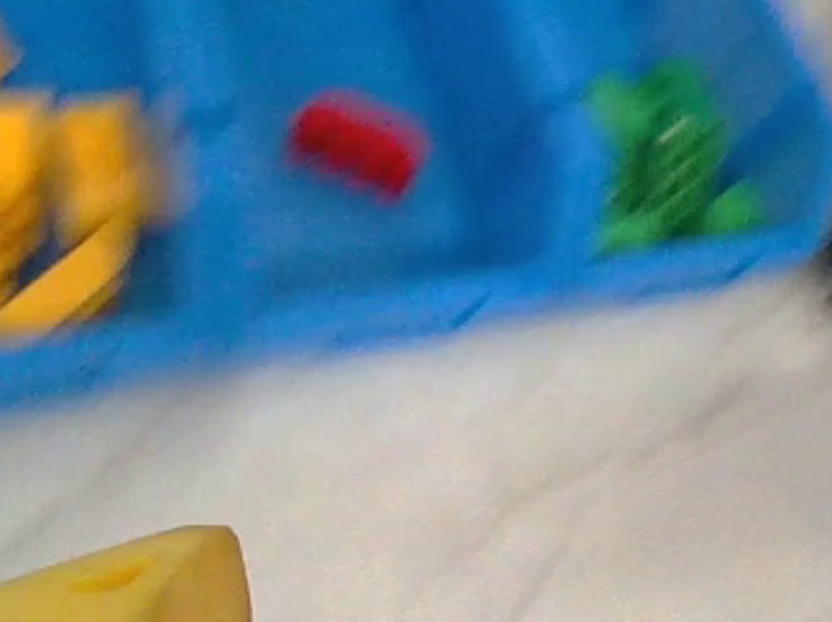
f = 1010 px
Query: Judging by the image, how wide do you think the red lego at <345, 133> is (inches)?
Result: That'd be about 1.5 in.
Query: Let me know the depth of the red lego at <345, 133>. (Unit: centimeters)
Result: About 48.0 cm from the camera.
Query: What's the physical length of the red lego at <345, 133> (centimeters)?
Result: 6.3 cm, roughly.
